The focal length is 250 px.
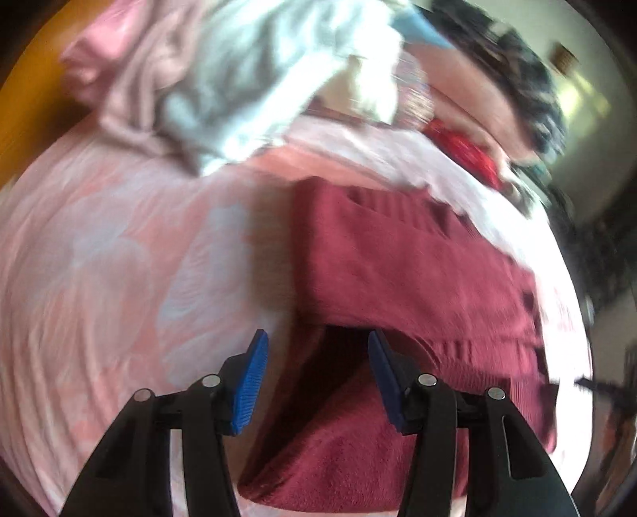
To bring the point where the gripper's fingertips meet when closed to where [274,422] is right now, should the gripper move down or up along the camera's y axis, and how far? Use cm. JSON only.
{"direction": "down", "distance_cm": 9.2}

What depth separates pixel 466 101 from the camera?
505mm

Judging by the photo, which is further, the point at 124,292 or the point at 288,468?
the point at 124,292

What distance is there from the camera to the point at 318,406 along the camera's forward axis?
18.6cm

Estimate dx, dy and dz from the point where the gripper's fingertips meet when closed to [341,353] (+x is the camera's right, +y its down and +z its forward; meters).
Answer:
(0.022, 0.039, 0.080)

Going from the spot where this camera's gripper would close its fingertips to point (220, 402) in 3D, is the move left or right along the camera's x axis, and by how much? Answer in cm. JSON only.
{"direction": "left", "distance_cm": 3.1}

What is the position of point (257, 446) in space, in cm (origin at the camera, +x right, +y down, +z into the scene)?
(-5.0, 14.4, 16.0)

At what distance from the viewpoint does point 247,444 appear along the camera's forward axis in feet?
0.52

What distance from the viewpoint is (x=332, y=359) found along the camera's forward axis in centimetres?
20.7

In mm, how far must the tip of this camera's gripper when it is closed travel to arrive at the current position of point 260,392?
98

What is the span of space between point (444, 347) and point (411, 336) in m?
0.06

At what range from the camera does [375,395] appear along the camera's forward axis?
0.19m

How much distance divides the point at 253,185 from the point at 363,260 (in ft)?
0.56

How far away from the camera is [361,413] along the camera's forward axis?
18.4 cm

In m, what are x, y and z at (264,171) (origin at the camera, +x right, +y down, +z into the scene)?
(-0.074, -0.140, 0.317)

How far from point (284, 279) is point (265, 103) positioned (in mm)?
209

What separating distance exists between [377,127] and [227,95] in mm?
381

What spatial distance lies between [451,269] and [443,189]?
0.771ft

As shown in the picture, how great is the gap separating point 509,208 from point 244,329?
2.488ft

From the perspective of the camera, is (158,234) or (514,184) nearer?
(158,234)

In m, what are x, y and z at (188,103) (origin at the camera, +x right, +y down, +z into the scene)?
(-0.184, -0.239, 0.250)

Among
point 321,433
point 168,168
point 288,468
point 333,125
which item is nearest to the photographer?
point 288,468

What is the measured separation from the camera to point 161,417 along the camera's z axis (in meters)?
0.06

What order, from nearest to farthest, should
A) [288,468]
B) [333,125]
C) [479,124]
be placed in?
[288,468], [333,125], [479,124]

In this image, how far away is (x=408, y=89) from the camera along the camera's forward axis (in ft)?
1.15

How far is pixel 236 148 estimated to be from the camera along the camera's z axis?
0.27 metres

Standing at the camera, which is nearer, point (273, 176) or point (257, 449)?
point (257, 449)
